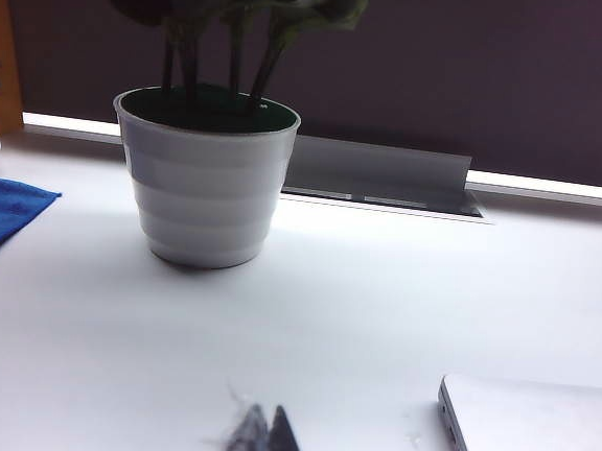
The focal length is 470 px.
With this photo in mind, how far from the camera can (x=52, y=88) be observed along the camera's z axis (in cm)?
71.0

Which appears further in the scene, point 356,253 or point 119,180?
point 119,180

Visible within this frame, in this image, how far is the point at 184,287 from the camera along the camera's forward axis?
16.17 inches

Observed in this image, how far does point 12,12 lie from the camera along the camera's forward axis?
0.66 m

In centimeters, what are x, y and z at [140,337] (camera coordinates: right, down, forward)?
(-11.7, 8.2, 34.9)

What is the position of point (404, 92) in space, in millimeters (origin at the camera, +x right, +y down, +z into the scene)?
(152, -195, 697)

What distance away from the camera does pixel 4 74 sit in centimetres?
67.1

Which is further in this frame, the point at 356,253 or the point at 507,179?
the point at 507,179

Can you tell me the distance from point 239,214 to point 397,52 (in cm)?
39.5

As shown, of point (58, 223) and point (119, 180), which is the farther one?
point (119, 180)

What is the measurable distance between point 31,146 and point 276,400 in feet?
1.81

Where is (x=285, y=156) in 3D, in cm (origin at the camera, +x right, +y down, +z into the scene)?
(-1.3, -6.2, 42.4)

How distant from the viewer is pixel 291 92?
698 mm

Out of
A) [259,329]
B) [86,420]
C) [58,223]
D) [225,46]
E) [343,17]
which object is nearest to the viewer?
[86,420]

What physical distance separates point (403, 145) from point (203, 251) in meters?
0.42

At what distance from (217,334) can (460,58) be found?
0.53 m

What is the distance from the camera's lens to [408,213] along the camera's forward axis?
0.62 m

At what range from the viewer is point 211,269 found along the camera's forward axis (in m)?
0.44

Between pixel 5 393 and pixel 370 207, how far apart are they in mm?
444

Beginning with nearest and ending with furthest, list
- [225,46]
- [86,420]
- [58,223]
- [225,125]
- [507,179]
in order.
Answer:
[86,420] < [225,125] < [58,223] < [225,46] < [507,179]

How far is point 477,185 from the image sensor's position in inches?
29.60

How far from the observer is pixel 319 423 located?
297 millimetres

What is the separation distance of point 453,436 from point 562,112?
58.8 cm
